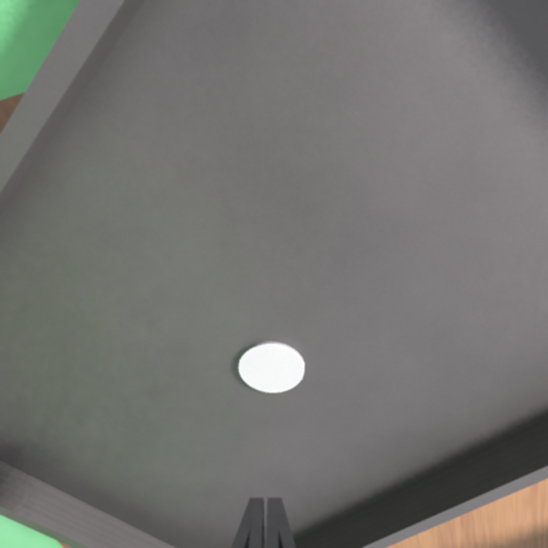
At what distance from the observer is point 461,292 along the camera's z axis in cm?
15.8

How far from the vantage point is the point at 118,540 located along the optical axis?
0.798 feet

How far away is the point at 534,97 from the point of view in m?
0.123

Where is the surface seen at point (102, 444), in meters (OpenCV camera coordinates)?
(-0.078, 0.078, 0.215)

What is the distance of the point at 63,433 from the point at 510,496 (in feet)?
0.688

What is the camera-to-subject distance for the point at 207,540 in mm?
256

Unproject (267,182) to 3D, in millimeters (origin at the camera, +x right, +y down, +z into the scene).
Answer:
(-2, -27, 141)

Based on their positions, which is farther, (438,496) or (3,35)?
(438,496)

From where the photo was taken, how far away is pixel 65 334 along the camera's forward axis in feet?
0.587

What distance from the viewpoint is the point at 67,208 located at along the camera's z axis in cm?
14.9

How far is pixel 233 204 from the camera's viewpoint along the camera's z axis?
0.145m

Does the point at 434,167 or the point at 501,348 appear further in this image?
the point at 501,348

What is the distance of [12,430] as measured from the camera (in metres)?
0.213

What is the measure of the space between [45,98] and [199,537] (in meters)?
0.233

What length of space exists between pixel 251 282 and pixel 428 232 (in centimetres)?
6.0

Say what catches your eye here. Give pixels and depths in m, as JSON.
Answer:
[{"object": "coin", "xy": [271, 367], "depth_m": 0.179}, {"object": "tray", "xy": [292, 234], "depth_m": 0.150}]

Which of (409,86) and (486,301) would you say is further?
(486,301)

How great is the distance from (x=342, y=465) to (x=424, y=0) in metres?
0.182
